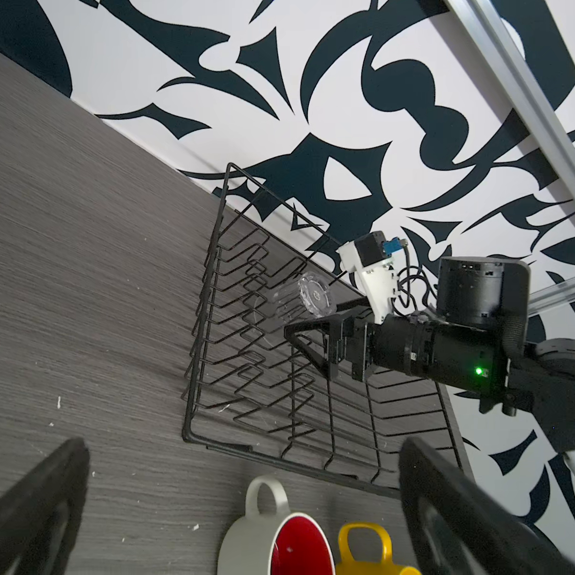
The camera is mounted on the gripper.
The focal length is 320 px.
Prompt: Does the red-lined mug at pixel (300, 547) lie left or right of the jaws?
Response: right

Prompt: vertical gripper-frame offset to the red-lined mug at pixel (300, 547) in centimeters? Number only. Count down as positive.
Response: 28.6

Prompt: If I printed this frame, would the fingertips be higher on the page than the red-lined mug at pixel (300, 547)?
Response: yes

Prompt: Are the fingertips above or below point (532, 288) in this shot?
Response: below

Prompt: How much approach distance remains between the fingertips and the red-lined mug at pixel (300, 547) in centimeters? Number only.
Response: 11.1

